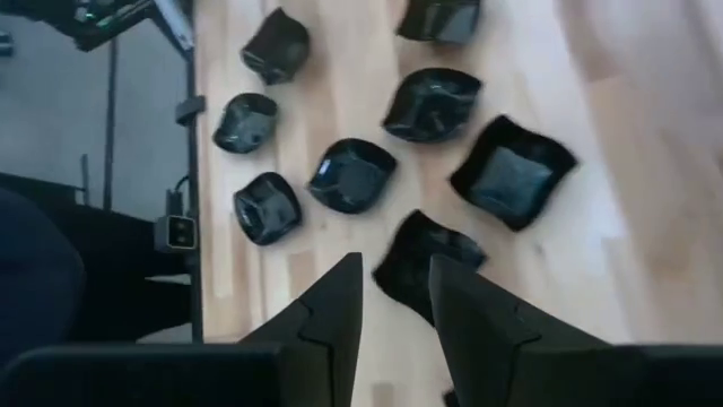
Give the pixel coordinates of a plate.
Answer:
(429,254)

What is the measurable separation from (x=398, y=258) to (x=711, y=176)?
27.4 cm

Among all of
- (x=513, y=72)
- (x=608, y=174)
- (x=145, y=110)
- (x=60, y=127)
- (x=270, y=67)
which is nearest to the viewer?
(x=608, y=174)

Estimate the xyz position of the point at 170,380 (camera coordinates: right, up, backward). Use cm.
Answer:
(-1.9, -1.7, -3.6)

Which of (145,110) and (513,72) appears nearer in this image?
(513,72)

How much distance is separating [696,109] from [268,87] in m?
0.467

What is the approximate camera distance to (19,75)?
102.44 inches

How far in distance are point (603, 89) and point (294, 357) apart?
407mm

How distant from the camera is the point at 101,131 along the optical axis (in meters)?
2.116

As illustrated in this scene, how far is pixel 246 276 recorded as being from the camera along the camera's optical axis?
1.520 ft

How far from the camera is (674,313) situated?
296mm

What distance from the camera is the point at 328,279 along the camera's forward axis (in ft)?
0.284

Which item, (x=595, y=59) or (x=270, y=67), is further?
(x=270, y=67)

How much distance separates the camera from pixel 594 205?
0.331 m

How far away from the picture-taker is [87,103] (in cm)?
222.2

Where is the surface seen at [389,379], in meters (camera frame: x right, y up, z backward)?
(0.029, -0.177, -0.375)

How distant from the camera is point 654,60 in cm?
33.4

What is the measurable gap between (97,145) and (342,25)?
2228 mm
